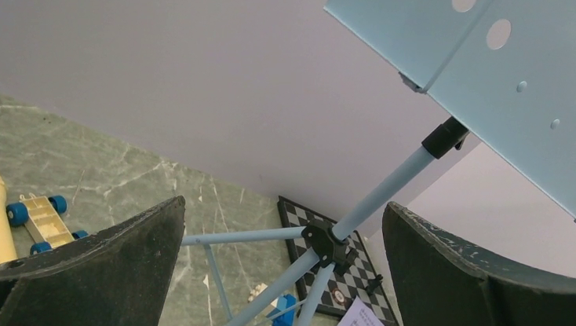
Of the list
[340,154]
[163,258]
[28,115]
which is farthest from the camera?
[340,154]

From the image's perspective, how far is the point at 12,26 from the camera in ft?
1.751

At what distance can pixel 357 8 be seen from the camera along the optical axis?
19.3 centimetres

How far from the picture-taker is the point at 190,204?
682 mm

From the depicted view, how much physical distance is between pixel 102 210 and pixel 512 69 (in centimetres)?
56.5

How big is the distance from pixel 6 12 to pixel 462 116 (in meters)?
0.649

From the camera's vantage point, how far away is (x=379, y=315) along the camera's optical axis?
799mm

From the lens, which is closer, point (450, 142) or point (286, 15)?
point (450, 142)

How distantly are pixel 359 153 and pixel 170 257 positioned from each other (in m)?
0.792

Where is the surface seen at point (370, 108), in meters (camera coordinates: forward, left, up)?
(0.808, -0.197, 0.131)

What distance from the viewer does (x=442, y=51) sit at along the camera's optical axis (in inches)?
8.64

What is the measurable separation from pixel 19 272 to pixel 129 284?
1.41 inches

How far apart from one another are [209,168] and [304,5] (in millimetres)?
405

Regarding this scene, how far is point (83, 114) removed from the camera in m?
0.641

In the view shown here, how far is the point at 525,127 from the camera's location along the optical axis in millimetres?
275

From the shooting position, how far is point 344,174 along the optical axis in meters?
0.920

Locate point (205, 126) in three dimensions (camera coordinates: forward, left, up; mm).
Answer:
(724, 175, 77)

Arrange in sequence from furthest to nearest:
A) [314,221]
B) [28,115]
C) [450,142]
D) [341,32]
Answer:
[341,32] → [28,115] → [314,221] → [450,142]

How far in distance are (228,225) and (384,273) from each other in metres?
0.561

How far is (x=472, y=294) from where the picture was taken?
0.234ft

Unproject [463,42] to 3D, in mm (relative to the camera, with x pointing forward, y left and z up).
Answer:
(221, -116, 80)

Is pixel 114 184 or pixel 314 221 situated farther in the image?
pixel 114 184

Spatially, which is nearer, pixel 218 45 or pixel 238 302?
pixel 238 302
